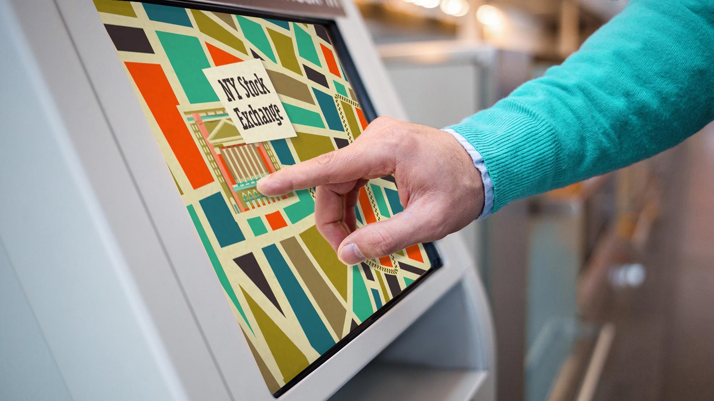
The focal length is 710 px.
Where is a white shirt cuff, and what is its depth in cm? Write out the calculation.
Location: (480, 169)
Opposite edges: (450, 128), (492, 208)
Size in pixels = sqrt((492 - 450)^2 + (208 - 128)^2) = 90 px
Physical size ≈ 6.9 cm
Distance from the camera = focal length * physical size / size in pixels = 710 * 6.9 / 90 = 54.4 cm
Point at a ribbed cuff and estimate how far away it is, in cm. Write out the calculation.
Location: (514, 150)
Opposite edges: (484, 110), (542, 189)
Size in pixels = sqrt((542 - 484)^2 + (189 - 110)^2) = 98 px
Physical size ≈ 7.9 cm
Distance from the camera = focal length * physical size / size in pixels = 710 * 7.9 / 98 = 57.2 cm
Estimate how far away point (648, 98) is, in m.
0.63
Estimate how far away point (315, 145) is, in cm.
55.2
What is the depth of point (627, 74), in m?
0.62
